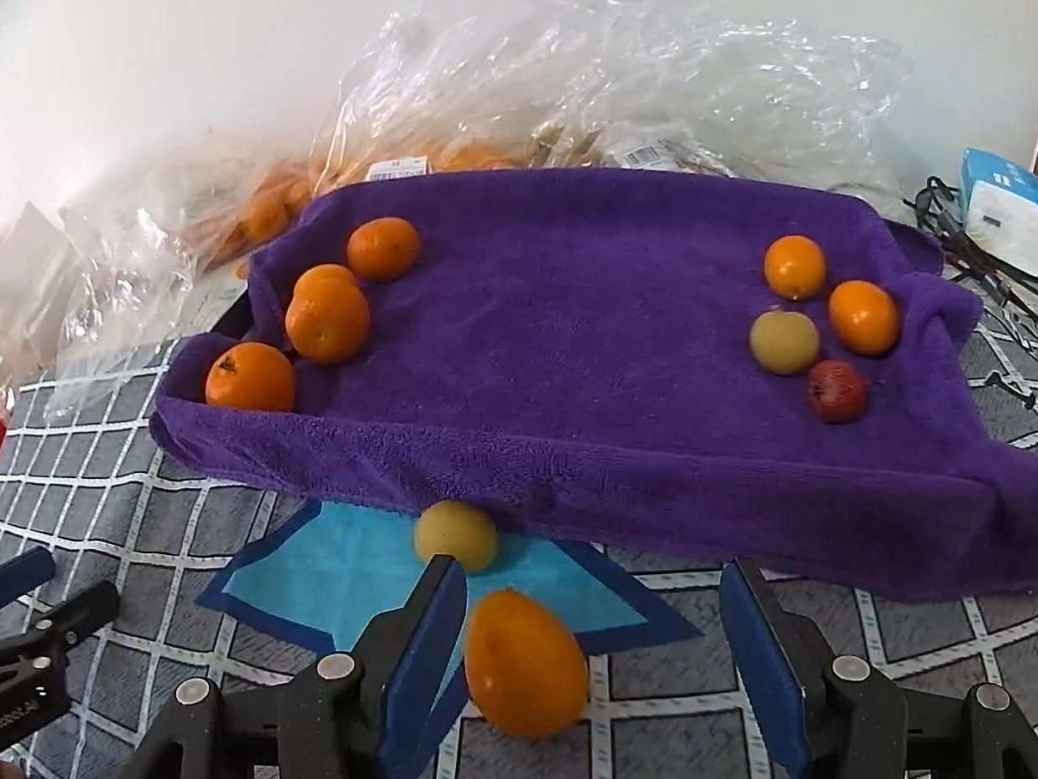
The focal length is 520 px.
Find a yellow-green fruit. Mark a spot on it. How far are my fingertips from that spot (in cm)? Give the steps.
Where the fingertips would meet: at (596, 577), depth ≈ 12.9 cm
Yellow-green fruit: at (459, 531), depth ≈ 14.5 cm
Forward = object depth − fingertip depth = 14.5 − 12.9 = 1.6 cm
Right of the fingertips ≈ -4.0 cm
Down from the fingertips ≈ -0.9 cm
Distance = √(forward² + right² + down²) = √(1.6² + (-4.0)² + (-0.9)²) = 4.4 cm
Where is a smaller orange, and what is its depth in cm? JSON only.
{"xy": [793, 259], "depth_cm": 21.9}
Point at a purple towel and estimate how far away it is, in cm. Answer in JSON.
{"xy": [562, 373], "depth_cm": 20.4}
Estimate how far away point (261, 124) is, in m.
0.34
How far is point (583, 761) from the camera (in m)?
0.12
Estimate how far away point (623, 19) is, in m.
0.29
